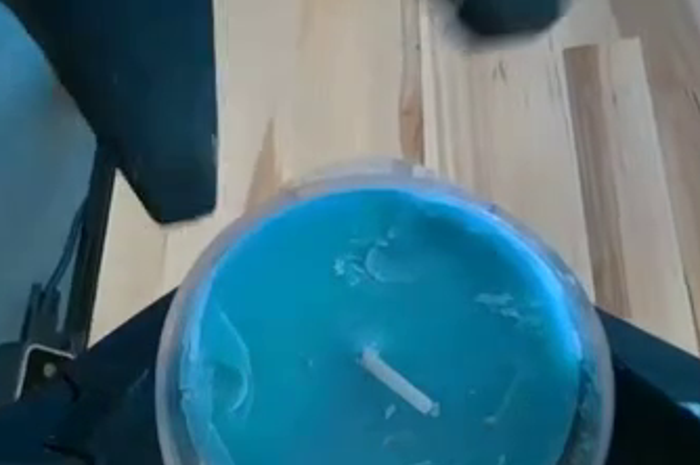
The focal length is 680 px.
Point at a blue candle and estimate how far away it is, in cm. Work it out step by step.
Pixel: (382, 361)
Opposite edges: (183, 353), (577, 394)
Size in pixels = √((577 - 183)² + (394 - 353)²) = 396 px
Actual size ≈ 4.5 cm
Depth = focal length · actual size / size in pixels = 680 · 4.5 / 396 = 7.7 cm
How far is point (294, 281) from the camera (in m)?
0.08
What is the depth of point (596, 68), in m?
0.41
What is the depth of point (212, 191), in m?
0.13
